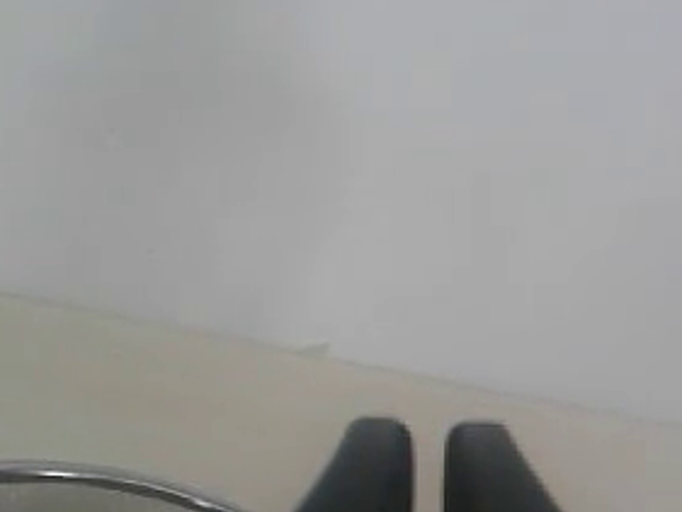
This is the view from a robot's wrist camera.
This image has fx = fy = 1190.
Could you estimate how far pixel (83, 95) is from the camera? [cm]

63.6 cm

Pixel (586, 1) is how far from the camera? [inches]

26.9 in

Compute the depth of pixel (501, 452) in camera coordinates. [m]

0.104 m

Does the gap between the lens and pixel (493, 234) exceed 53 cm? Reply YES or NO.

YES

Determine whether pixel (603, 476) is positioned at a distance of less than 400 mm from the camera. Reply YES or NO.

NO

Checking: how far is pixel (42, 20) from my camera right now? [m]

0.611 m

